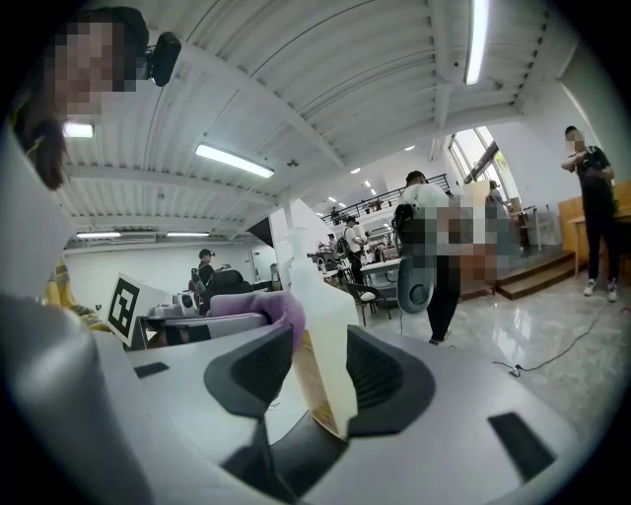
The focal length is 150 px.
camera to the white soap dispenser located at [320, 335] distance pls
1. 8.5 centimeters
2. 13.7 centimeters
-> 2.
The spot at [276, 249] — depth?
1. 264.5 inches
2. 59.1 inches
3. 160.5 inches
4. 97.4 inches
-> 3.
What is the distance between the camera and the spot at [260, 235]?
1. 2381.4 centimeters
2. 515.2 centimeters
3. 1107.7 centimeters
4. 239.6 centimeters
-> 2.
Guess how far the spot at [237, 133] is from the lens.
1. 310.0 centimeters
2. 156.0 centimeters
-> 2.
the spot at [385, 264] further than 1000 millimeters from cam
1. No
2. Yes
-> 2.
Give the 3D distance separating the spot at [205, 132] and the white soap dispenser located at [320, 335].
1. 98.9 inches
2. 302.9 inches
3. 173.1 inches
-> 1.
